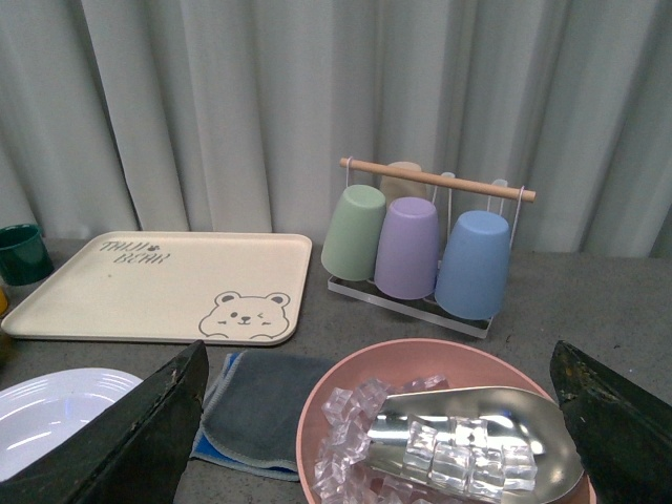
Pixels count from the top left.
(1) Seen through the front of a slide of this image, which side holds the metal scoop at (521,417), right or left?
Solution: right
(2) With pixel x growing to the right, is the metal scoop at (521,417)'s x-coordinate smaller or larger than the gripper's in the camera image?
Solution: larger
